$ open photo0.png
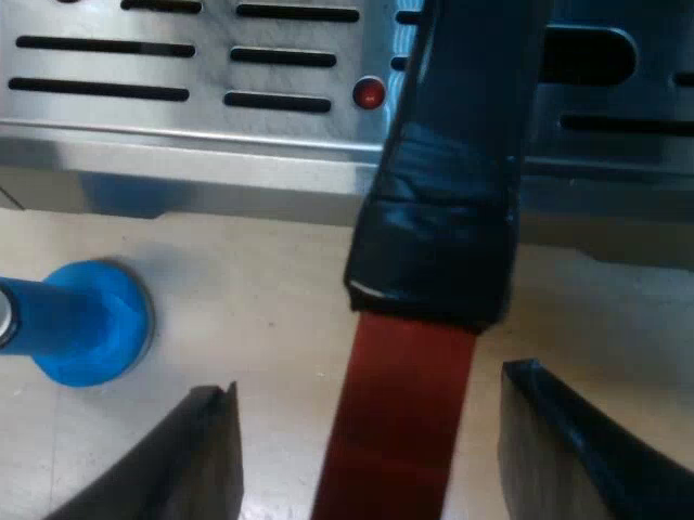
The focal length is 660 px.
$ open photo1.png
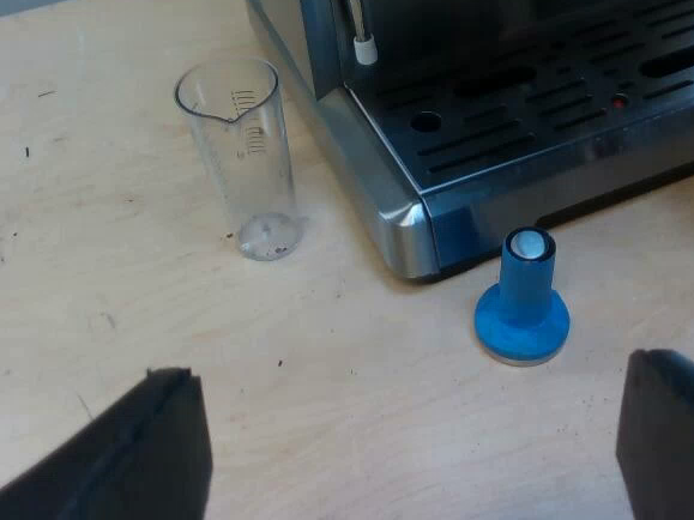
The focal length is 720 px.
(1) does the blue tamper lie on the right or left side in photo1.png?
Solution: Right.
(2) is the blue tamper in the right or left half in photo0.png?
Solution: Left.
